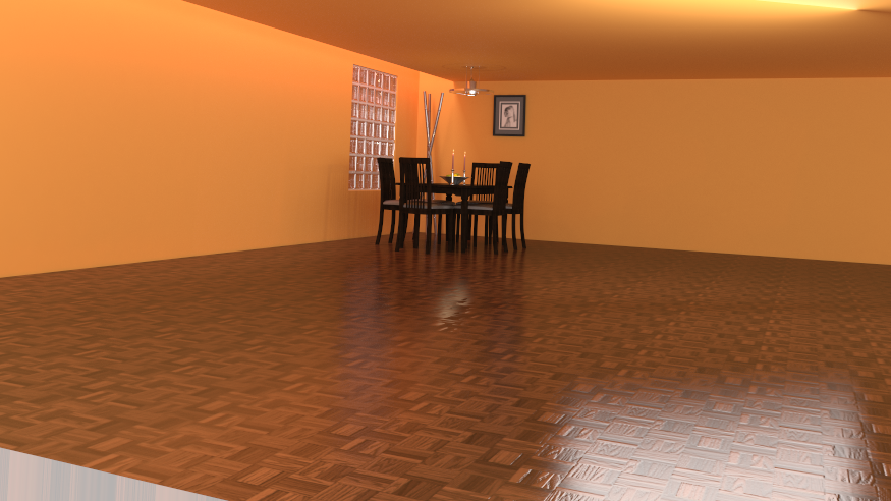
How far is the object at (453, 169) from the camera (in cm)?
811.4
